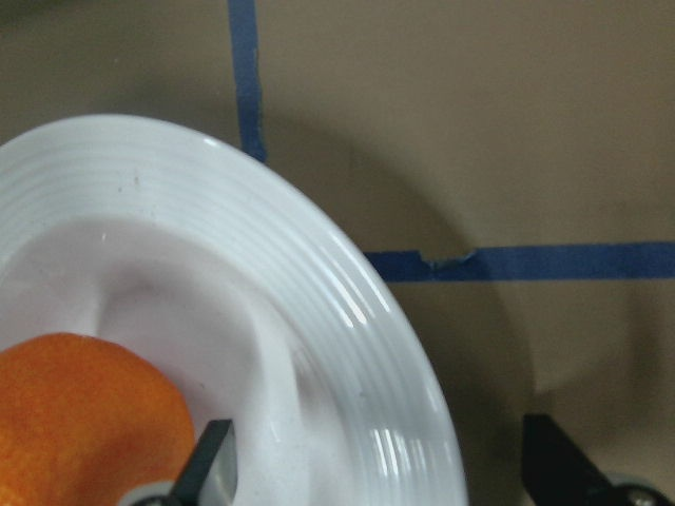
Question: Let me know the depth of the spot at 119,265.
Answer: Approximately 6.7 inches.

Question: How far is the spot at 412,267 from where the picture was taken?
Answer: Approximately 6.0 inches.

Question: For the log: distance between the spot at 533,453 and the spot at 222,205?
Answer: Approximately 4.4 inches.

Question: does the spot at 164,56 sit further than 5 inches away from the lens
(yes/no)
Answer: Yes.

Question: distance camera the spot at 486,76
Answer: Approximately 5.4 inches.

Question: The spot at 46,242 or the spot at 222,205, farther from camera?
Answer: The spot at 46,242.

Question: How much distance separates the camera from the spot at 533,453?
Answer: Approximately 5.4 inches.

